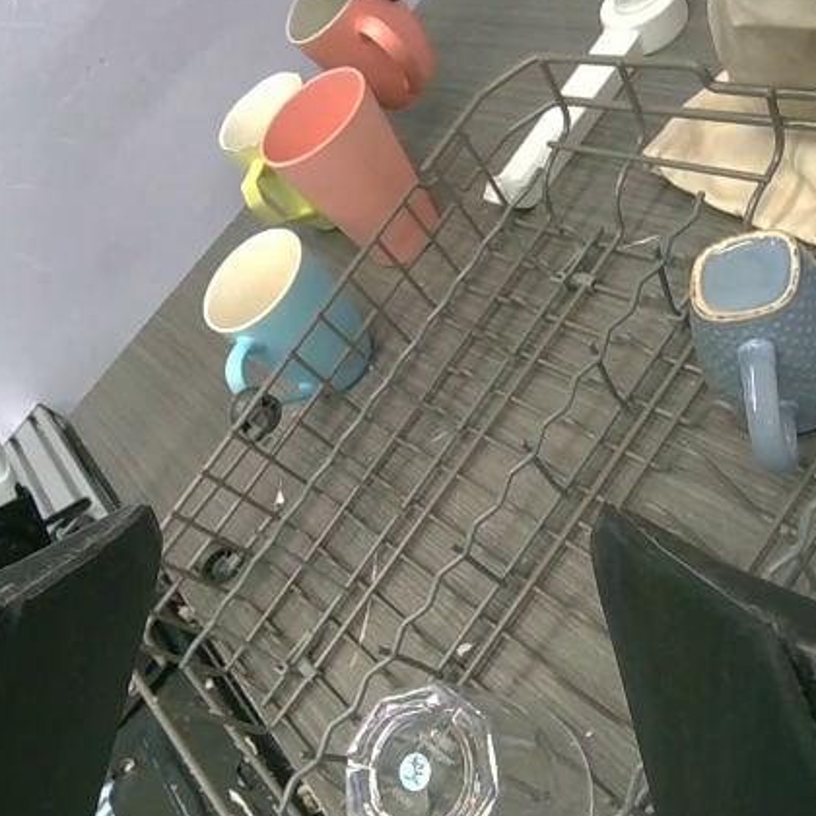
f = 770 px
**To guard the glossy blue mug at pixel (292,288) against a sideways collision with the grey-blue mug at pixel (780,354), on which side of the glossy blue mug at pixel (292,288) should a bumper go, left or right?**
right

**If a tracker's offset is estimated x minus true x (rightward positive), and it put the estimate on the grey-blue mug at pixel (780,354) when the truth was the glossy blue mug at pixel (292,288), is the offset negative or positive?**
positive

